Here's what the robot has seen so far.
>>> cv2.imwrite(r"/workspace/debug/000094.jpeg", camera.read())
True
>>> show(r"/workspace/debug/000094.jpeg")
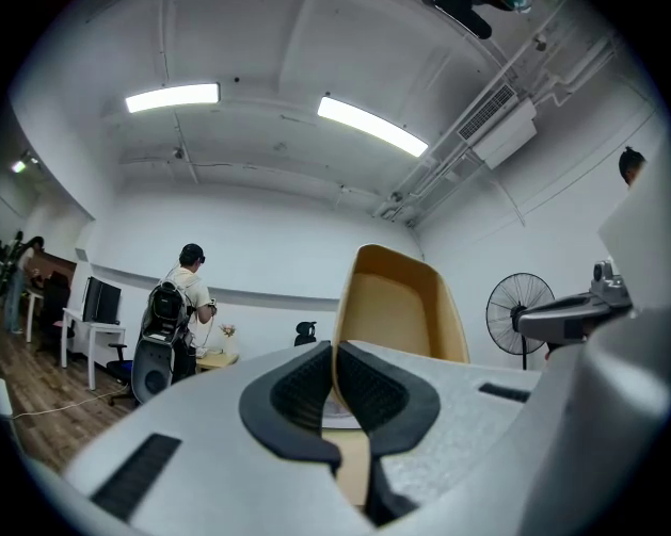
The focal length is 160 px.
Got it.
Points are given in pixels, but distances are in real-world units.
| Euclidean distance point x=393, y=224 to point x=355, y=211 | 0.83 metres. |
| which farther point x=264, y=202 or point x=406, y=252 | Point x=406, y=252. |
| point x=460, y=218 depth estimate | 2.21 metres. |
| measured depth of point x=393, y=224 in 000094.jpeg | 3.02 metres. |
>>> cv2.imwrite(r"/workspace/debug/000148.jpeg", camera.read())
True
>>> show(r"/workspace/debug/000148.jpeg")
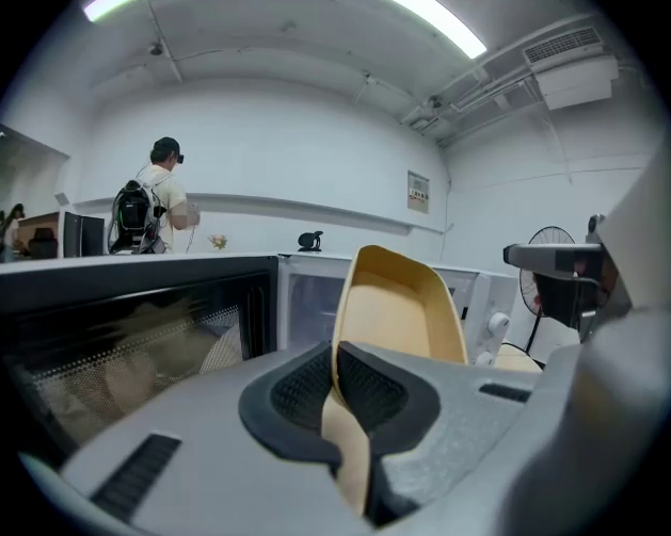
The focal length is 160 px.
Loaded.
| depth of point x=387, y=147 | 1.77 metres. |
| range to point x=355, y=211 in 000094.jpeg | 2.77 metres. |
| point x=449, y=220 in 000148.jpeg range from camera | 2.17 metres. |
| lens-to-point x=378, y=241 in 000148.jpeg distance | 2.04 metres. |
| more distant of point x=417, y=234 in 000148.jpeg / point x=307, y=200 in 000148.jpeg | Point x=417, y=234 in 000148.jpeg. |
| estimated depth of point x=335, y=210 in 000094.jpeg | 2.61 metres. |
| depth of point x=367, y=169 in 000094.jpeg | 2.26 metres. |
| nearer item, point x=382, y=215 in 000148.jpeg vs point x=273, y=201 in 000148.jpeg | Point x=273, y=201 in 000148.jpeg. |
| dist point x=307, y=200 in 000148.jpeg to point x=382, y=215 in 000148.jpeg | 0.91 metres. |
